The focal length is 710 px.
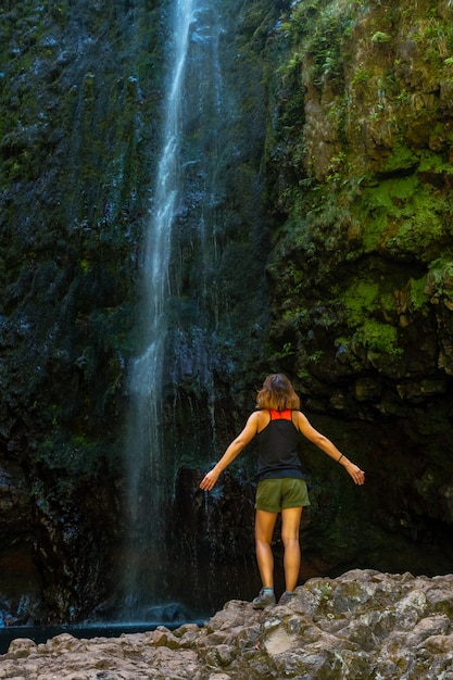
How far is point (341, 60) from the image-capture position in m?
10.0

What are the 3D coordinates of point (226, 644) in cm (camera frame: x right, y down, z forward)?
(0, 196, 459)

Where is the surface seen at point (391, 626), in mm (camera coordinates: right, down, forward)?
(1015, 1760, 4387)

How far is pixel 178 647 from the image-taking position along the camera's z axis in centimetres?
509

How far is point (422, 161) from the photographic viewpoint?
891 centimetres

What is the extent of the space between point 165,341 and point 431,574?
215 inches

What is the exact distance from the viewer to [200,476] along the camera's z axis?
10969 mm

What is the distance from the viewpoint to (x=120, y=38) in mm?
15328

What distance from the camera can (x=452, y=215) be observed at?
28.5 ft

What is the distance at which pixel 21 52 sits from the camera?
15.8m

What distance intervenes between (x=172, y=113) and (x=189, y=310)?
4488 mm

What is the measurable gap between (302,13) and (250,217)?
338 centimetres

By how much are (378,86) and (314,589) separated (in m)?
6.79

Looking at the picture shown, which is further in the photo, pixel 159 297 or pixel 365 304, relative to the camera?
pixel 159 297

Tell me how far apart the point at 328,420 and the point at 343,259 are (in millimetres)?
2514

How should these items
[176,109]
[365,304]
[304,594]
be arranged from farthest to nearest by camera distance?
[176,109]
[365,304]
[304,594]

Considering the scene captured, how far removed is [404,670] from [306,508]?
261 inches

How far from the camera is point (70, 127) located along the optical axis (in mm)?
14641

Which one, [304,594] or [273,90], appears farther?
[273,90]

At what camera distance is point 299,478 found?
5383mm

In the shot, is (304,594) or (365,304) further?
(365,304)

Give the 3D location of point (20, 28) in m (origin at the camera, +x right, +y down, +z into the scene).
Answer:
(-4.66, -7.03, 16.12)

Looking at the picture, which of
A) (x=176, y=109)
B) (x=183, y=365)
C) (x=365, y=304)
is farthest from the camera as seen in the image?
(x=176, y=109)
